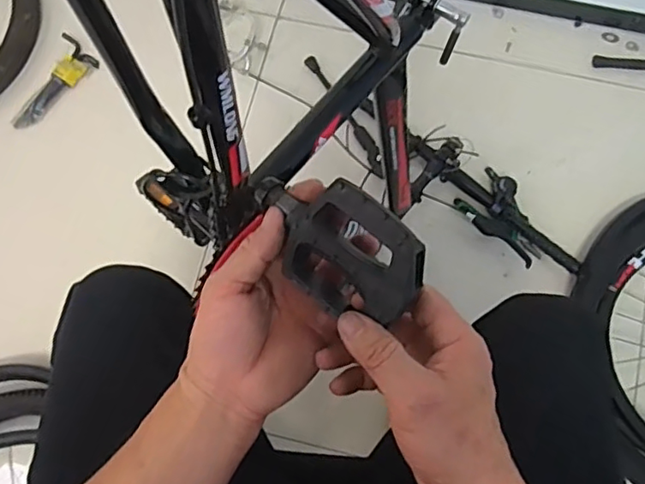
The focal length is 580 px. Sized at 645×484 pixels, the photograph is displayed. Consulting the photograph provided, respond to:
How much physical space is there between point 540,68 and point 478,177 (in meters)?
0.28

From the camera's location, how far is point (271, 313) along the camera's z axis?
0.40m

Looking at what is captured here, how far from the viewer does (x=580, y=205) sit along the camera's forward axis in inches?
42.40

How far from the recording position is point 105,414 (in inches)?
21.45

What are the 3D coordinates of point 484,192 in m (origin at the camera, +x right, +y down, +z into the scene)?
(0.299, -0.091, 1.063)

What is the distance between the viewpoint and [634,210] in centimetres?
102.4

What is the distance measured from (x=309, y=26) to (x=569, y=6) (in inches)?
20.50

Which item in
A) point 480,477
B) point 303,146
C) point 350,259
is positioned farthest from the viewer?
point 303,146

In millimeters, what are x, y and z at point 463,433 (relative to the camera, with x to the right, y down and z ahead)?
(78, 105, 318)

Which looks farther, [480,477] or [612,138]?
[612,138]

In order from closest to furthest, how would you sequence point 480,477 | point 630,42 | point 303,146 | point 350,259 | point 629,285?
point 480,477, point 350,259, point 303,146, point 629,285, point 630,42

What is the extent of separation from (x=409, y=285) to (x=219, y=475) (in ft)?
0.57

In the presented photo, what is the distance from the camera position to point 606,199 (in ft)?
3.52

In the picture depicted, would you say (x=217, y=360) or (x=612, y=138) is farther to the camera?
(x=612, y=138)

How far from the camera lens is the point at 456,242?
108.2 centimetres

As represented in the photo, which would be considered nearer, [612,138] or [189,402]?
[189,402]

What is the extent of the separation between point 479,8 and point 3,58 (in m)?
0.96

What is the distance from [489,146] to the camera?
111.4 cm

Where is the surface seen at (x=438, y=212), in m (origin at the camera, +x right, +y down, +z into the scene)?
(0.218, -0.056, 1.082)

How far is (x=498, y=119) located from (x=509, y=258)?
280mm

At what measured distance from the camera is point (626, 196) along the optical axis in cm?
107.1

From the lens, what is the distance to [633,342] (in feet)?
3.26

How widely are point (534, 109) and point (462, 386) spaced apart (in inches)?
37.03
